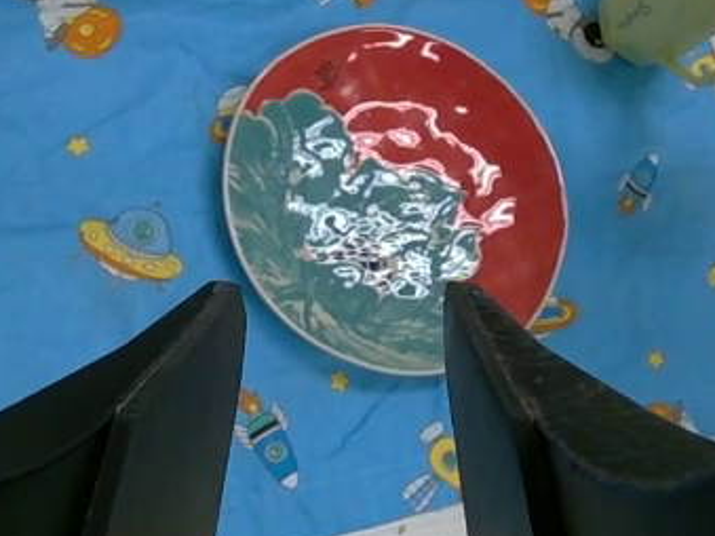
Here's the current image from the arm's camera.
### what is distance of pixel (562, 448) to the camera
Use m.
approx. 0.072 m

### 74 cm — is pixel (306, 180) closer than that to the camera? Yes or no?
yes

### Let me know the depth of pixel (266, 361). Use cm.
approx. 45.9 cm

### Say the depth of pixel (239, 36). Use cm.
approx. 49.9 cm

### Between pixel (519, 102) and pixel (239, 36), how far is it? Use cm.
approx. 18.2 cm

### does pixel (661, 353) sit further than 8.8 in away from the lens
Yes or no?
yes

